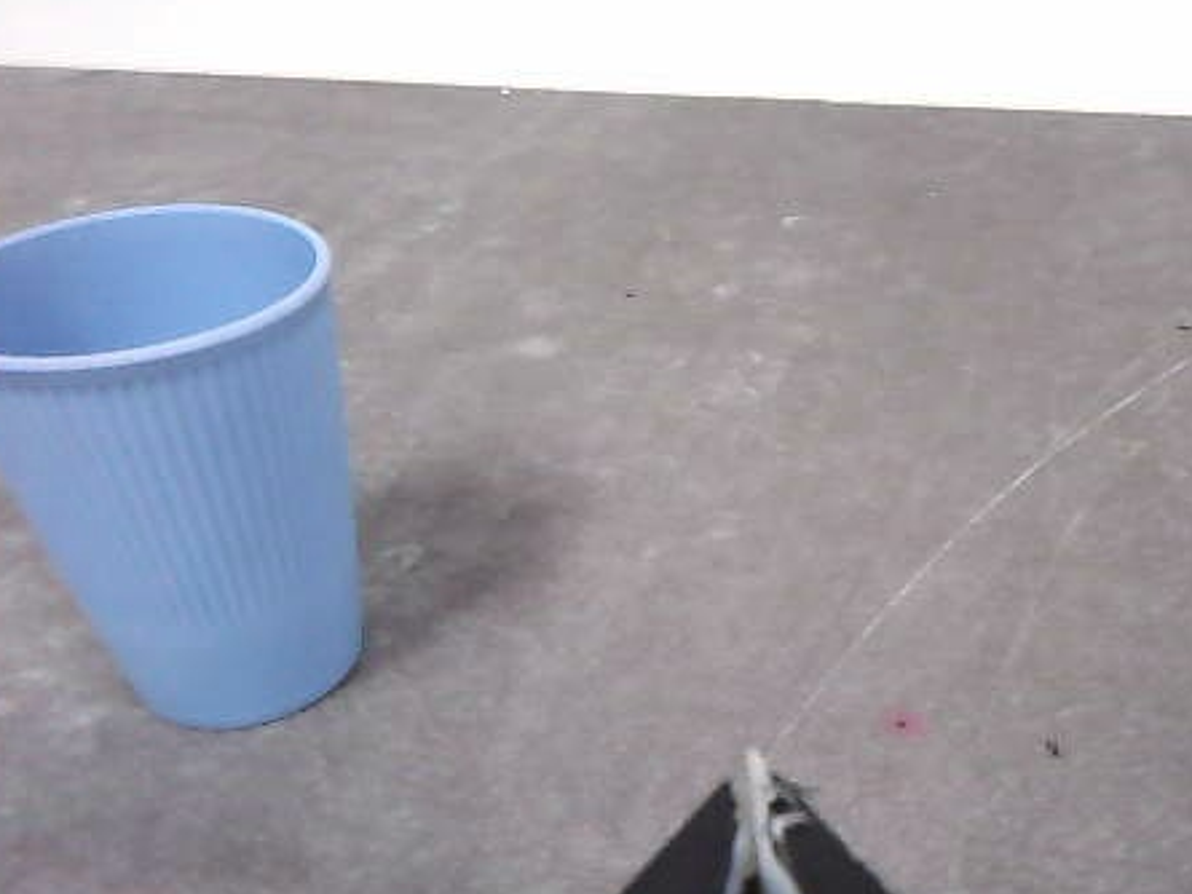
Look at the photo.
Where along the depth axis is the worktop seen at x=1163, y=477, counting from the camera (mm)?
382 mm

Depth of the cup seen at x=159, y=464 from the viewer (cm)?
24.1 cm

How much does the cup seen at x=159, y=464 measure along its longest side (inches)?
4.6 in

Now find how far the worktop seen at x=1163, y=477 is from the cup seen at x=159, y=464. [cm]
28.5 cm

